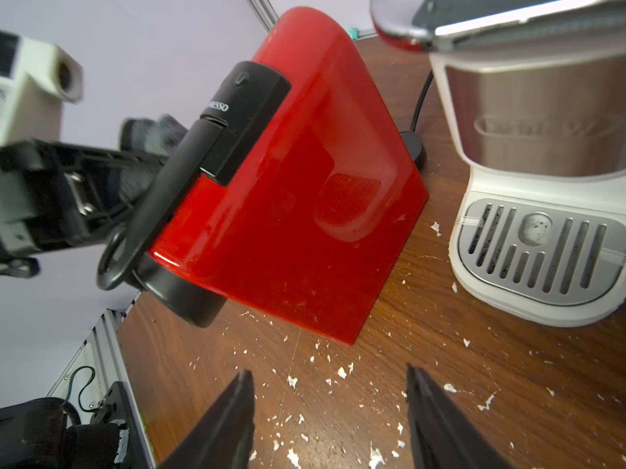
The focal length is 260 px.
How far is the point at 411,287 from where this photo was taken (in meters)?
0.258

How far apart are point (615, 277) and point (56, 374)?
88.0cm

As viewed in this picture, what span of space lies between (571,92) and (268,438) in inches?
12.92

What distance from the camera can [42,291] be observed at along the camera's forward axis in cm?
51.5

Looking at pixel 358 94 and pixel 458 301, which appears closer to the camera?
pixel 358 94

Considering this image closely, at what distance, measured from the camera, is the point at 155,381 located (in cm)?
40.9

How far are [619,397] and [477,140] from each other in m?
0.192

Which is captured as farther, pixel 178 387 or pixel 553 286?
pixel 178 387

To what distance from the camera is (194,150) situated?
15.3cm

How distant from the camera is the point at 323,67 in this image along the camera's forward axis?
17.2cm

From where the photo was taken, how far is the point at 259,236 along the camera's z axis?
16.9 centimetres

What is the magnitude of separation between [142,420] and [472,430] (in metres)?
0.482

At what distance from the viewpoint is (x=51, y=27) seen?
0.425 m

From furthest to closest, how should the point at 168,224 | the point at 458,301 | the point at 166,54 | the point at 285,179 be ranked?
1. the point at 166,54
2. the point at 458,301
3. the point at 285,179
4. the point at 168,224

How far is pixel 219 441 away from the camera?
0.206 feet

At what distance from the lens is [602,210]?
0.184m

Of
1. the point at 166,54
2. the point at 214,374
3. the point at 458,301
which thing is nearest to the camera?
the point at 458,301

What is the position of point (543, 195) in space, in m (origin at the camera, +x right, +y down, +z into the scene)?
(0.181, -0.029, 0.204)

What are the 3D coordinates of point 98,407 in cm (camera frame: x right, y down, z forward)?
(-35.6, 26.6, 43.9)

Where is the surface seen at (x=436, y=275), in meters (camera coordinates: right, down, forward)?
(0.118, 0.036, 0.250)

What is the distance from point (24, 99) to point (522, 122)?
11.43 inches

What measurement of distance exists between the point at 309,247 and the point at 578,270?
18.7cm

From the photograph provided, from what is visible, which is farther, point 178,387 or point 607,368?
point 178,387
